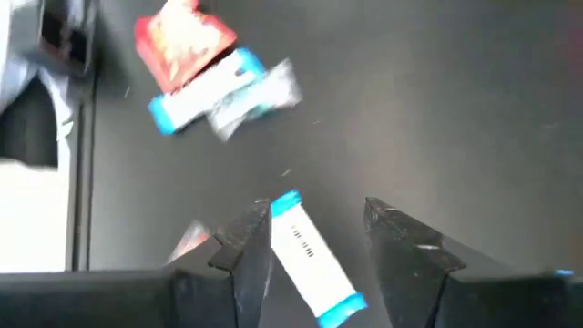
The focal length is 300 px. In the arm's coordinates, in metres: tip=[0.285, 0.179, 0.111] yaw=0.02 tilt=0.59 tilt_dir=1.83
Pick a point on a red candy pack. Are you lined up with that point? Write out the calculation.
Red candy pack: pixel (183, 36)
Going straight down, the gripper lands at: (329, 219)
Error right in the image ≈ -0.118 m
Error up in the image ≈ 0.152 m
Image right, in the arm's axes = (cos(yaw), sin(yaw)) = (cos(0.02), sin(0.02)) = (1.000, 0.020)
Image up, in the arm's axes = (-sin(yaw), cos(yaw)) = (-0.020, 1.000)
Move = error right × image right + error up × image up = -0.118 × (1.000, 0.020) + 0.152 × (-0.020, 1.000) = (-0.121, 0.150) m
Goal = tip + move = (0.285, 0.179) + (-0.121, 0.150) = (0.164, 0.329) m
Length of the move = √((-0.121)² + 0.150²) = 0.193 m
Lined up (within 0.02 m)? 0.193 ≥ 0.02, so no
